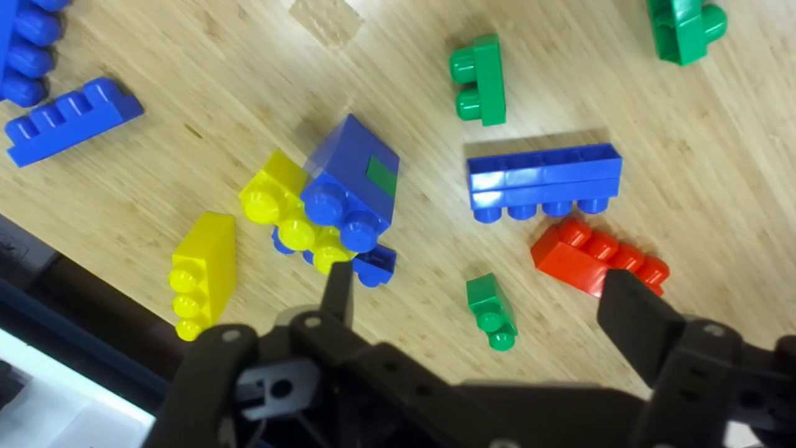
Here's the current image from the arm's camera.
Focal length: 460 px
Operator: Locate the yellow brick located at 203,279 first; is the small blue block located at 551,178 on its left or right side in the image?
Robot: right
Operator: Is the small blue block located at 551,178 slimmer than 90 mm? Yes or no?
Robot: yes
Operator: To get the yellow brick located at 203,279 onto the small blue block located at 551,178, is the required image direction down or up?
Robot: up
